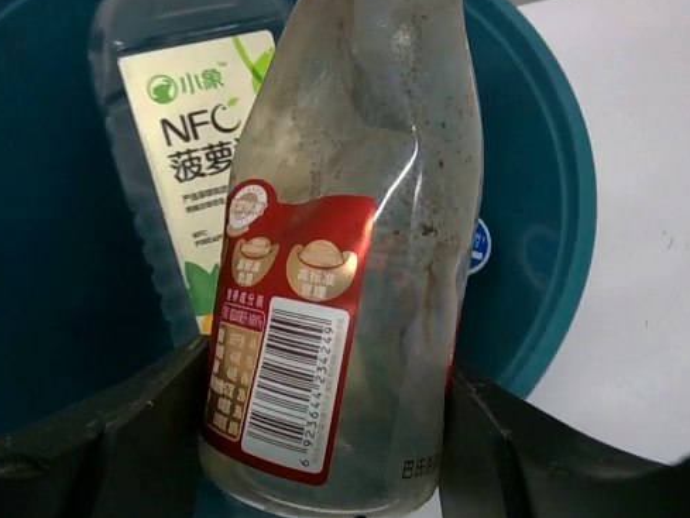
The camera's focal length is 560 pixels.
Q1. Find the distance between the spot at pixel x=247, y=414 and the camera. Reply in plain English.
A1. Relative to the camera, the spot at pixel x=247, y=414 sits at a depth of 10.4 cm.

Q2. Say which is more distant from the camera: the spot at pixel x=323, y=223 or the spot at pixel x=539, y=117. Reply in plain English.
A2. Between the spot at pixel x=323, y=223 and the spot at pixel x=539, y=117, the greater distance from the camera belongs to the spot at pixel x=539, y=117.

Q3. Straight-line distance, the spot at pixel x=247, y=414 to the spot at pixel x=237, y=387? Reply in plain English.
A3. distance from the spot at pixel x=247, y=414 to the spot at pixel x=237, y=387 is roughly 0.6 cm

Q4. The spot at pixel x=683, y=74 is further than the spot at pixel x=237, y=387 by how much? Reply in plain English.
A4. Relative to the spot at pixel x=237, y=387, the spot at pixel x=683, y=74 is further back by 45.7 cm.

